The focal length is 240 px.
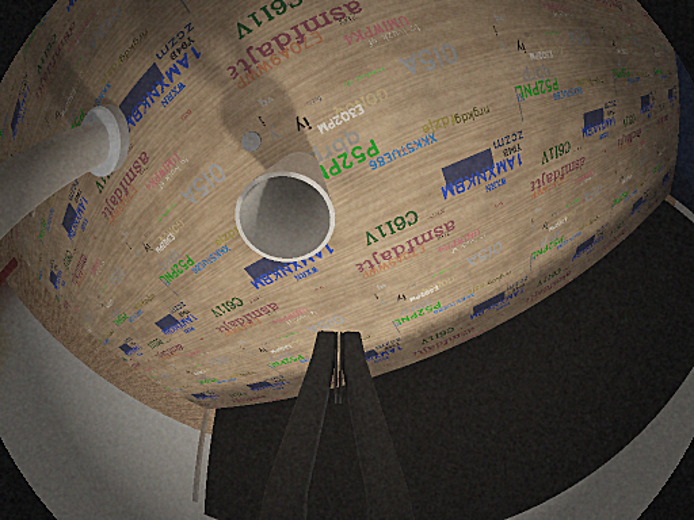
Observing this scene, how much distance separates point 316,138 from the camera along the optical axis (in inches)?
8.47

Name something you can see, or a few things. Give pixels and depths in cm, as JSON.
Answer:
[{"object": "cup", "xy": [286, 210], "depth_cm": 21.2}, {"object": "coin", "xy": [251, 141], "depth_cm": 20.7}]

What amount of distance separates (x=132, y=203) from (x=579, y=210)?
700 mm

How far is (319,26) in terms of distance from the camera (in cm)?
14.6

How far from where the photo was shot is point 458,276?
1.131 ft

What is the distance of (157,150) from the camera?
19.3cm

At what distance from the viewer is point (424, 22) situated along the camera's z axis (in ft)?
0.472

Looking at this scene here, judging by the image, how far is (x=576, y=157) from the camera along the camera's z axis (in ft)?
0.747

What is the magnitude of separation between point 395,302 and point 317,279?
0.416 feet

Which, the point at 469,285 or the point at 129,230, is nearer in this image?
the point at 129,230

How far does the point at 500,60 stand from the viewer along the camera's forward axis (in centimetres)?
16.2

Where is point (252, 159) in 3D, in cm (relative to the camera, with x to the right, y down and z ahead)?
(-9.6, -10.3, 22.0)

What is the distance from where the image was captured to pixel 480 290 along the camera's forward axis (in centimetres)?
37.1

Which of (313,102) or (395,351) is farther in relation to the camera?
(395,351)

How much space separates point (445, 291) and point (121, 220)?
501mm

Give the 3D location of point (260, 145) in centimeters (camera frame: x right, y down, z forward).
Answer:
(-8.6, -11.4, 21.3)

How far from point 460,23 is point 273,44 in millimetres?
187

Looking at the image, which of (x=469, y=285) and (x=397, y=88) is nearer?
(x=397, y=88)
